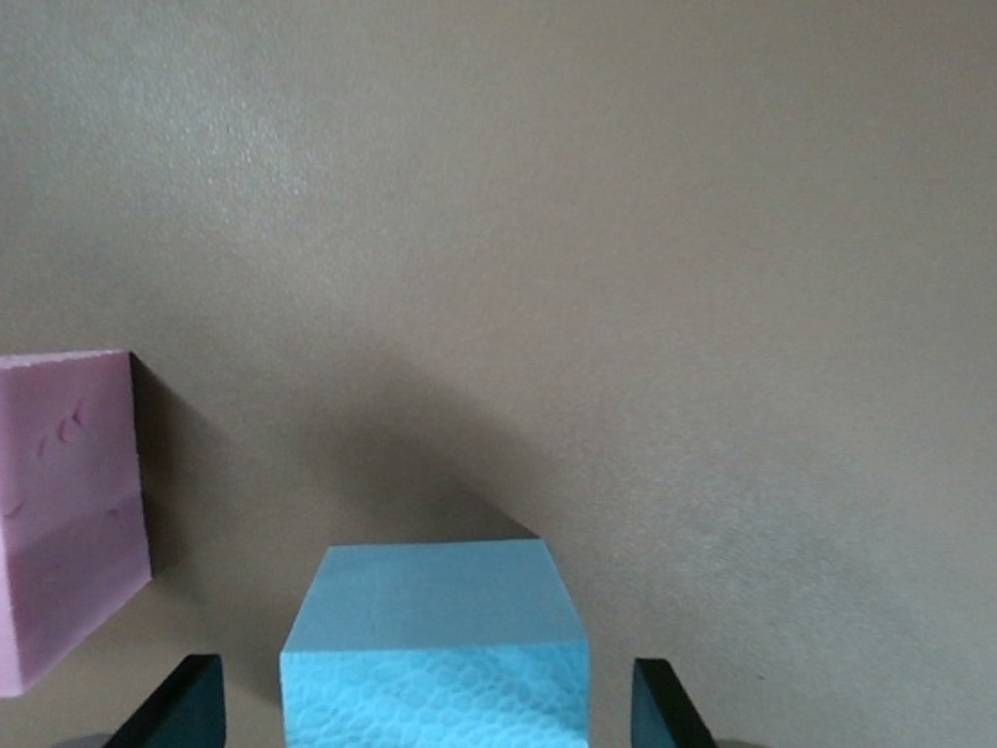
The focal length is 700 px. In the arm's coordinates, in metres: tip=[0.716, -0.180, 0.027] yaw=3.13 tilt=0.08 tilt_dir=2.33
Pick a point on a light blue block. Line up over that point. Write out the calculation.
Light blue block: at (435, 659)
Going straight down, the gripper lands at: (427, 697)
Offset right in the picture: about 0.003 m
Offset up in the picture: about 0.024 m
Picture right, in the arm's axes = (cos(yaw), sin(yaw)) = (cos(3.13), sin(3.13)) = (-1.000, 0.012)
Picture up, in the arm's axes = (-sin(yaw), cos(yaw)) = (-0.012, -1.000)
Move = offset right * picture right + offset up * picture up = 0.003 * (-1.000, 0.012) + 0.024 * (-0.012, -1.000) = (-0.003, -0.024) m
Target = tip + move = (0.716, -0.180) + (-0.003, -0.024) = (0.713, -0.204) m
Length of the move = sqrt((-0.003)^2 + (-0.024)^2) = 0.024 m
Lined up already (within 0.02 m)? 0.024 >= 0.02, so no
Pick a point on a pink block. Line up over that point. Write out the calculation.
Pink block: at (18, 521)
Going straight down, the gripper lands at: (427, 697)
Offset right in the picture: about -0.076 m
Offset up in the picture: about 0.052 m
Picture right, in the arm's axes = (cos(yaw), sin(yaw)) = (cos(3.13), sin(3.13)) = (-1.000, 0.012)
Picture up, in the arm's axes = (-sin(yaw), cos(yaw)) = (-0.012, -1.000)
Move = offset right * picture right + offset up * picture up = -0.076 * (-1.000, 0.012) + 0.052 * (-0.012, -1.000) = (0.075, -0.053) m
Target = tip + move = (0.716, -0.180) + (0.075, -0.053) = (0.791, -0.233) m
Length of the move = sqrt(0.075^2 + (-0.053)^2) = 0.092 m
Lined up already (within 0.02 m)? 0.092 >= 0.02, so no
